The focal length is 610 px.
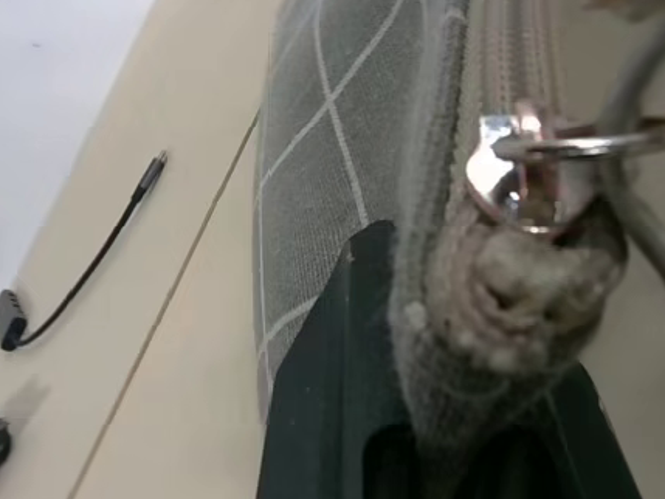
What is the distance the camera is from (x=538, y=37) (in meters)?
0.074

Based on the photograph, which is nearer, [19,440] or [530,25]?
[530,25]

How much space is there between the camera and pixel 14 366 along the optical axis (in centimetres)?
44.4

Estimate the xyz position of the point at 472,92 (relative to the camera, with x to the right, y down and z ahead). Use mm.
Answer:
(16, -19, 70)

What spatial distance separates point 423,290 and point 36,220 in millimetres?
565

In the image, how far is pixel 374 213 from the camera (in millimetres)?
103

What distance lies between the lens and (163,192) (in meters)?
0.366

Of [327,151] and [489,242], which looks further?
[327,151]

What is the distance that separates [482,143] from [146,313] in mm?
275

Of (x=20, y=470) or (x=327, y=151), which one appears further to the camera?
(x=20, y=470)

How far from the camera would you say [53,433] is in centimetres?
33.5

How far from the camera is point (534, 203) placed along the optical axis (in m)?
0.058

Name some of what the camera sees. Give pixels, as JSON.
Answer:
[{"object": "zip pull ring", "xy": [555, 143]}]

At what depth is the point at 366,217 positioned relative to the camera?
0.105m

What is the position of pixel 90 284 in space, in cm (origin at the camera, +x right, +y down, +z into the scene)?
(-15.0, 2.1, 39.1)

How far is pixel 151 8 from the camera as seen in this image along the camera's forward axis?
2.105 feet

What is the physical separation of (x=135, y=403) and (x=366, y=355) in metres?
0.244

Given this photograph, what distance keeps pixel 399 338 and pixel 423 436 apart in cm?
1.0
